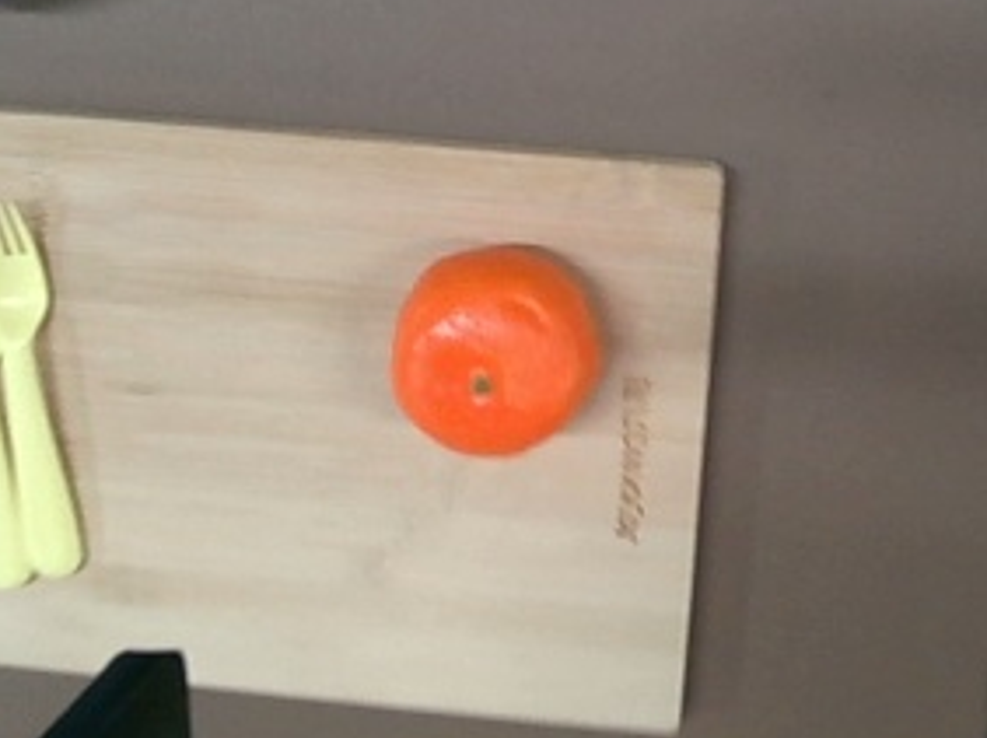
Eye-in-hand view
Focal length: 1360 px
> I'd like to know the width of the orange at pixel (498, 341).
7.4 centimeters
> Report the depth value at the orange at pixel (498, 341).
46.8 centimeters
